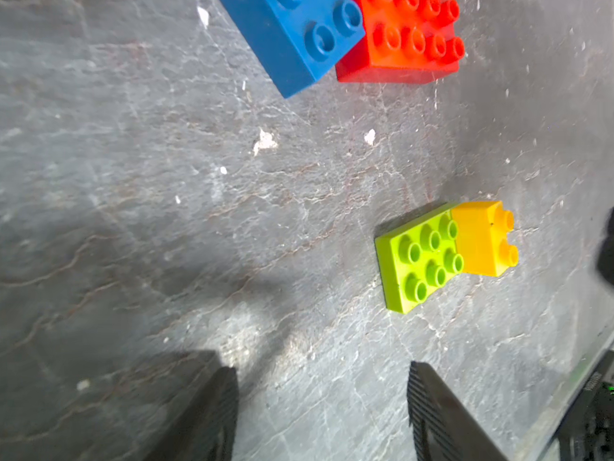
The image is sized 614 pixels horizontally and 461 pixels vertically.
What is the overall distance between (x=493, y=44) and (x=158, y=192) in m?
0.236

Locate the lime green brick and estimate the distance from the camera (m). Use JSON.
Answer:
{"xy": [412, 261], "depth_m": 0.132}

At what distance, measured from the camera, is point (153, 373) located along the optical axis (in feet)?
0.293

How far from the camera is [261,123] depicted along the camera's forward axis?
10.6cm

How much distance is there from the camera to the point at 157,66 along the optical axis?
0.087 m

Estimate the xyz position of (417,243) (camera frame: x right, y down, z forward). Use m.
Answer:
(0.048, 0.005, 0.135)

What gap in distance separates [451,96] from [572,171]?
23.1cm

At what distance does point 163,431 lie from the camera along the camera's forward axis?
9.1 centimetres

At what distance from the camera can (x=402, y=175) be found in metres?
0.149

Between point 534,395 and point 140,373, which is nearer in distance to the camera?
point 140,373

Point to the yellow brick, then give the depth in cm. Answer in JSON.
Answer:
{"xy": [480, 240], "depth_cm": 14.7}

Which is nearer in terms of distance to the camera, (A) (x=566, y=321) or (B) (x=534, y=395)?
(B) (x=534, y=395)

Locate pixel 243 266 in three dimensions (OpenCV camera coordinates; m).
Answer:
(-0.020, 0.010, 0.103)

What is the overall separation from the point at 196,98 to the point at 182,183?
0.079 feet

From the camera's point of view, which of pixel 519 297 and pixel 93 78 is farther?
pixel 519 297

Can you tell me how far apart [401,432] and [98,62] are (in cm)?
17.3

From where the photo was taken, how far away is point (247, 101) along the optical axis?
0.337 feet

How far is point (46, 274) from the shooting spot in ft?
0.249

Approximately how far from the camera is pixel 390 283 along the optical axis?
0.445 ft
